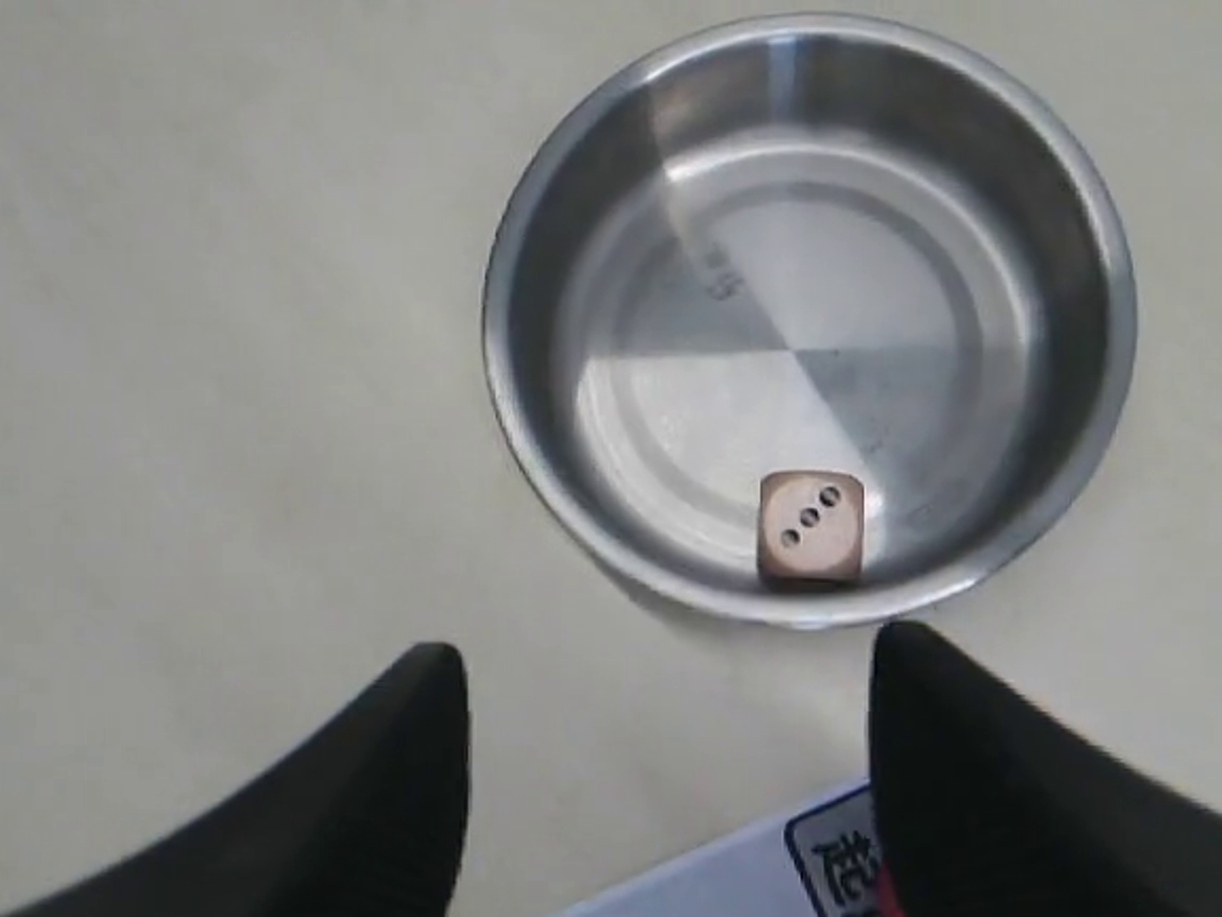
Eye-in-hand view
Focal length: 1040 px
If a crop mistakenly cut the die at pixel (810, 519) out of the photo, which half was removed, right or left? right
To centre the die at pixel (810, 519) in the frame, would a right or left pan of the camera help? right
Would the horizontal pixel coordinate of the centre be larger than that of the steel bowl at pixel (810, 242)? no
